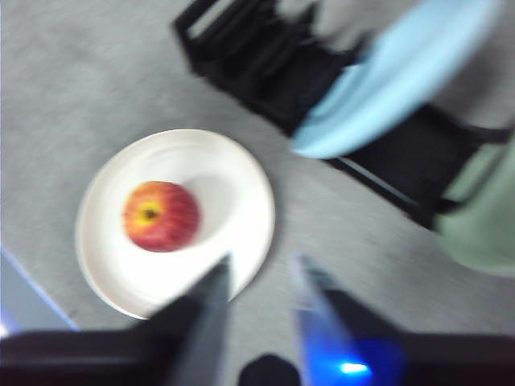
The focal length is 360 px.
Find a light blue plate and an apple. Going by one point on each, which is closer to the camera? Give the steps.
Light blue plate: at (412, 60), depth ≈ 23.0 cm
Apple: at (162, 213), depth ≈ 32.9 cm
Depths: 23.0 < 32.9
Closer to the camera: light blue plate
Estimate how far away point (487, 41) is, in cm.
42.8
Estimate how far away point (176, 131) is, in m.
0.401
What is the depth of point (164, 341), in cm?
6.1
